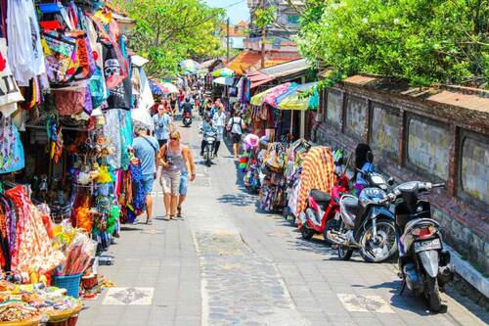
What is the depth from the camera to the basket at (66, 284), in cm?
820.3
